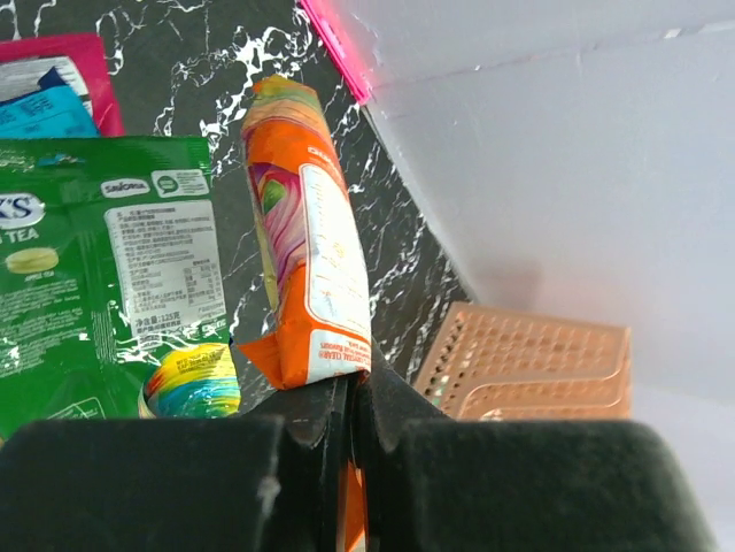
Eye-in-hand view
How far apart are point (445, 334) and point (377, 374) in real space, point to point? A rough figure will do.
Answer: 681 millimeters
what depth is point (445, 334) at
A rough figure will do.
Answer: 763 millimeters
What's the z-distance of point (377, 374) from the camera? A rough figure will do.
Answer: 101 millimeters
